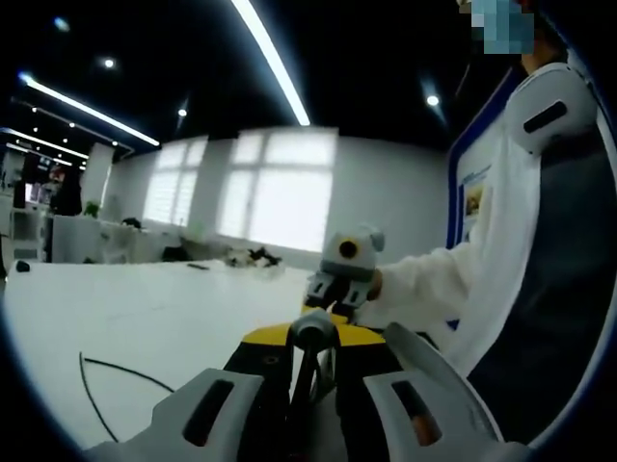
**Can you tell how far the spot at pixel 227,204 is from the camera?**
About 2.87 metres from the camera.

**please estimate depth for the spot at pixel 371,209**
It's 2.55 metres away.

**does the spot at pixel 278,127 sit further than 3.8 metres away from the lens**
No

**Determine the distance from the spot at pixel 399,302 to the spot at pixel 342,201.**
~2.36 metres

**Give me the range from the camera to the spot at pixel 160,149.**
Roughly 3.26 metres.

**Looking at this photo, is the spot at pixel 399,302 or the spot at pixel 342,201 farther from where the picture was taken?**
The spot at pixel 342,201 lies farther out.

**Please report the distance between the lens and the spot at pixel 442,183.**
2.41 metres from the camera.

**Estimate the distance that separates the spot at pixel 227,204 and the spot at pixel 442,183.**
Best guess: 3.16 metres.

